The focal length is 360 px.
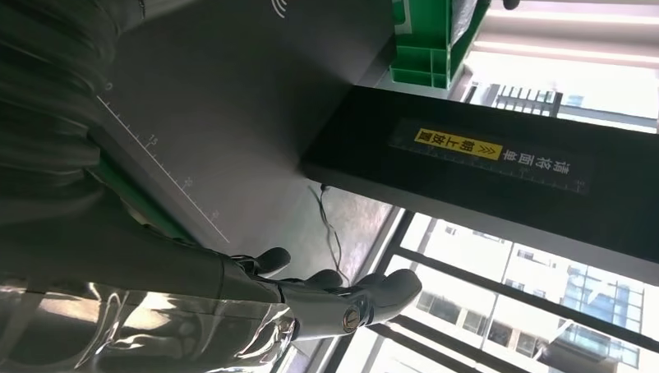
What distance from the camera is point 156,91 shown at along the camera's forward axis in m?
0.26

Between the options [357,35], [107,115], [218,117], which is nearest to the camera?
[107,115]

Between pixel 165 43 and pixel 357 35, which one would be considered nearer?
pixel 165 43

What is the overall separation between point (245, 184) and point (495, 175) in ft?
0.83

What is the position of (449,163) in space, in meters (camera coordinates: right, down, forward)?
(0.128, -0.024, 0.375)

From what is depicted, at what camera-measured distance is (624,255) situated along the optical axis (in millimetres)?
285

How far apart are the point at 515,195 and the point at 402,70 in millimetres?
364

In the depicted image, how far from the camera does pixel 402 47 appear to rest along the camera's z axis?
583 mm

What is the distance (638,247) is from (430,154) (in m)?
0.20

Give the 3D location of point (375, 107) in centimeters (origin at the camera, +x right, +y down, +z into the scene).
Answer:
(5.8, -10.0, 44.8)

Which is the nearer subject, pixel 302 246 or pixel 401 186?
pixel 401 186

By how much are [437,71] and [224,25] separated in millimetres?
407

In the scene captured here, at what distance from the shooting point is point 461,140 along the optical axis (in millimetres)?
384

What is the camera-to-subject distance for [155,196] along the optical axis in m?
0.28

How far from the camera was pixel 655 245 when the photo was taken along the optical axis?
0.28m

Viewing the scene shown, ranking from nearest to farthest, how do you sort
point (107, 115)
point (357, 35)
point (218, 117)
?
point (107, 115), point (218, 117), point (357, 35)

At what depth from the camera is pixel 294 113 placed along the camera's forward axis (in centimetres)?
39.5

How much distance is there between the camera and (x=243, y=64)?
0.32 m

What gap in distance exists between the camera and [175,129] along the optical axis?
276 millimetres

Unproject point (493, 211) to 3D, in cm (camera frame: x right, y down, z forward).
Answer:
(15.7, 2.4, 33.5)

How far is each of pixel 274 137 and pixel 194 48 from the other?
12.5 cm

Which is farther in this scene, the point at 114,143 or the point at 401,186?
the point at 401,186

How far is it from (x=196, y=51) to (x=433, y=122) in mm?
263
